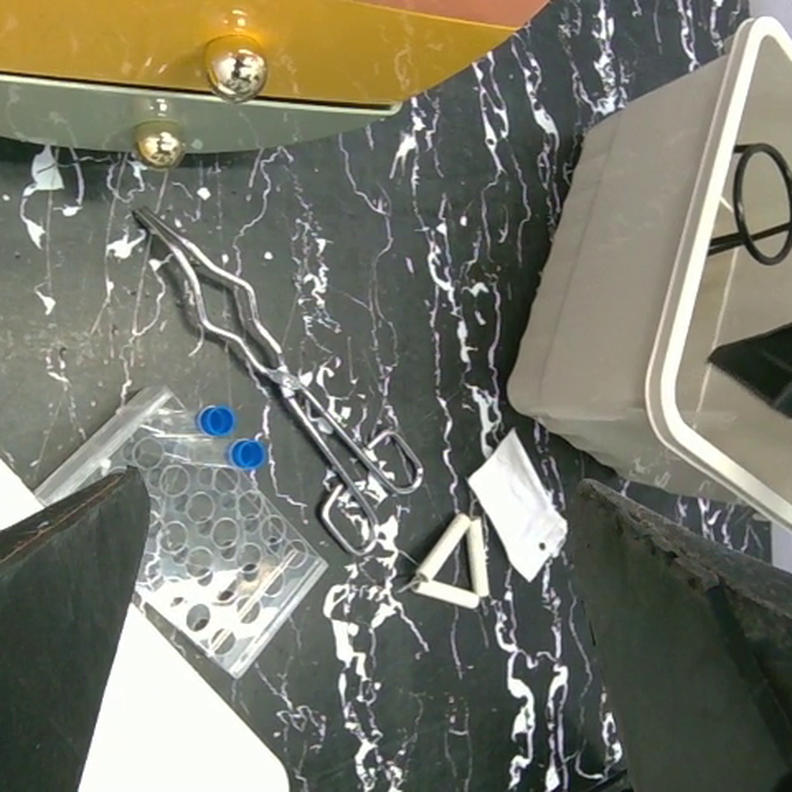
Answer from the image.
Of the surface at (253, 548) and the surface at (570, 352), the surface at (570, 352) is higher.
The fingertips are 24 centimetres off the table.
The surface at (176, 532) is 2 centimetres above the table.
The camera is 37 centimetres above the table.
